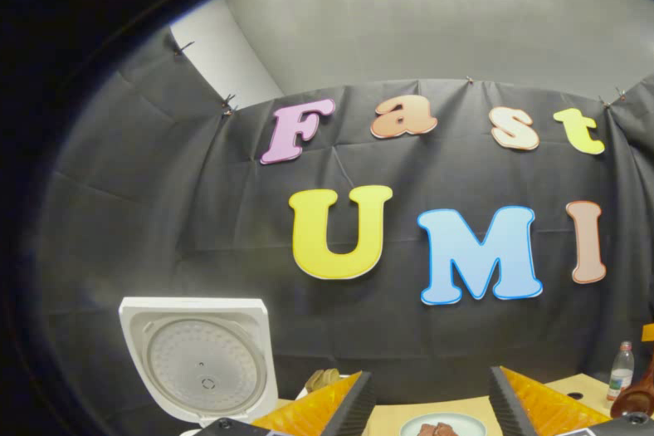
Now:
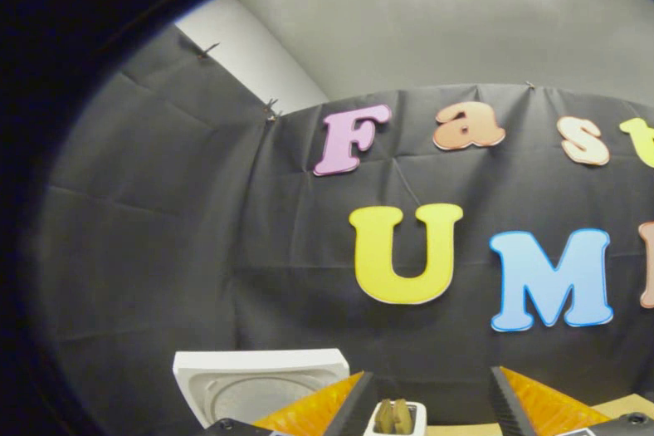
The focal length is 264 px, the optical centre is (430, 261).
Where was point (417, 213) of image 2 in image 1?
[351, 195]
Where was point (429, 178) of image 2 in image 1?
[364, 163]
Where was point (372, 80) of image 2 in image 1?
[327, 77]
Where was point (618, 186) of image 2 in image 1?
[547, 168]
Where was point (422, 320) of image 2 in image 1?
[355, 295]
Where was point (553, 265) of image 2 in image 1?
[479, 240]
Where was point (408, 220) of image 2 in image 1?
[342, 201]
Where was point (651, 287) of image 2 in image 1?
[582, 263]
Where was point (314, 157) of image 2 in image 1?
[262, 147]
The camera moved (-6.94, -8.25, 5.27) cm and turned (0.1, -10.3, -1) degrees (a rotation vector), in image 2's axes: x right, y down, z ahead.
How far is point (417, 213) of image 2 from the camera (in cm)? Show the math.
In image 1: (351, 195)
Lens distortion: too large to triangulate
Depth by eye ≈ 81.1 cm
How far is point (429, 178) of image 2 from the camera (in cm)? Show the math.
In image 1: (364, 163)
Lens distortion: too large to triangulate
Depth by eye ≈ 83.6 cm
